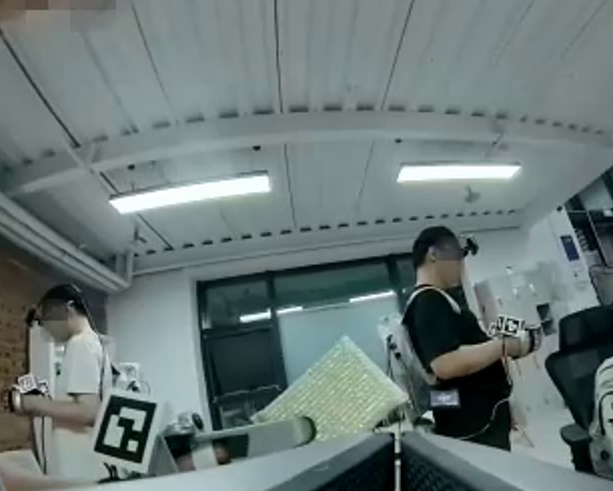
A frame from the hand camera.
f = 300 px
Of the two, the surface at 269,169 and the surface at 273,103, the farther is the surface at 269,169.
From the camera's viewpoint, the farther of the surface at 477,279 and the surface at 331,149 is the surface at 477,279.
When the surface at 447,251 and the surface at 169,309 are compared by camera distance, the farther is the surface at 169,309.
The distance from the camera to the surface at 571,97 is 2.10 metres.
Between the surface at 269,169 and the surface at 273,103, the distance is 0.82 metres.
